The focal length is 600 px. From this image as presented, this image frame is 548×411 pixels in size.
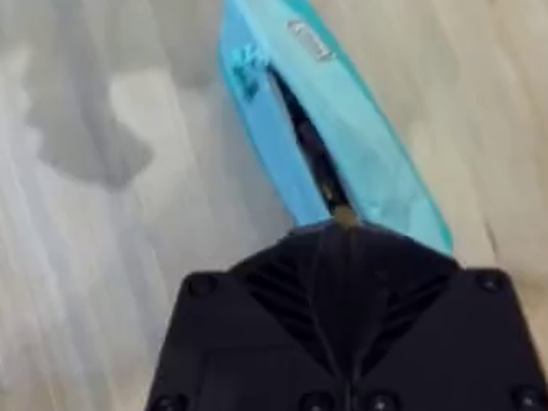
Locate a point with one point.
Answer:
[344, 233]

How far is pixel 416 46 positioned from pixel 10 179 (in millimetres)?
300

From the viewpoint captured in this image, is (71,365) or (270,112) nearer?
(270,112)

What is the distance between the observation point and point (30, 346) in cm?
43.1

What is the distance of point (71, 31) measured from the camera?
443 mm

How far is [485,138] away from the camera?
41.1 centimetres

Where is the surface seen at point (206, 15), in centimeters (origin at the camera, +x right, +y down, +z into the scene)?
(-4.7, -13.7, 43.6)

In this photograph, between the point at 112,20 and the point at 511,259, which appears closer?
the point at 511,259

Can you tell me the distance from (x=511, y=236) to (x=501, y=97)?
0.328 feet

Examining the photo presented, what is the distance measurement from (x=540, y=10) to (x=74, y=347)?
406mm

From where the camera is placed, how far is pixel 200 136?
430 millimetres

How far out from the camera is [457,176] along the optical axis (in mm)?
410

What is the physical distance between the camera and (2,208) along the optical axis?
1.439 ft

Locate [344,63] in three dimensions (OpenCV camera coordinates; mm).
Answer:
(46, -93, 386)

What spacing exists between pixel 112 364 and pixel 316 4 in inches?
11.42

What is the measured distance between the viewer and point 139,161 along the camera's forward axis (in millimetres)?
432

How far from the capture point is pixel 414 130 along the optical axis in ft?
1.364

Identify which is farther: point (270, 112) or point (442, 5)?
point (442, 5)

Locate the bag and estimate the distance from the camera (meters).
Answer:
(352,138), 0.347 meters
